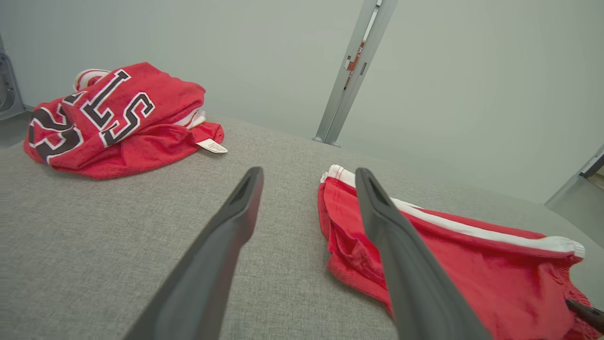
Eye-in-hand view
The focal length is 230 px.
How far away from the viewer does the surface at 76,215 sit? 186mm
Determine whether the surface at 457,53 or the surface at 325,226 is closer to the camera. the surface at 325,226
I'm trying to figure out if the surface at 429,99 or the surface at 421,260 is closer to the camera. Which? the surface at 421,260
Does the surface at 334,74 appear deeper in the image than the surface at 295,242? yes
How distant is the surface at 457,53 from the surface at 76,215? 839mm
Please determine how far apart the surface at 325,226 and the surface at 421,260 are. 182mm
